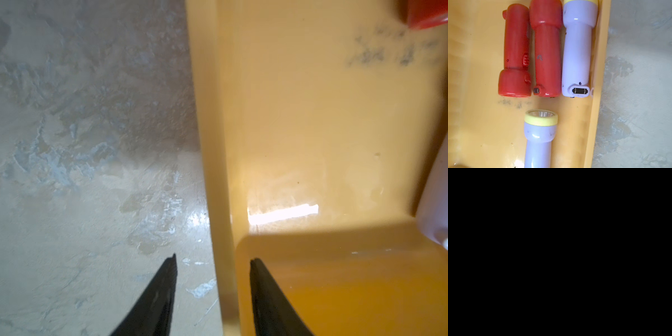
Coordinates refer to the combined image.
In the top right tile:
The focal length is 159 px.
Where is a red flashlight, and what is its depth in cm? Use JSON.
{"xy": [514, 51], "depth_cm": 21.8}
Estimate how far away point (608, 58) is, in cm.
23.0
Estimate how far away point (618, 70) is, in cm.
22.8
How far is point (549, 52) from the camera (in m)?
0.209
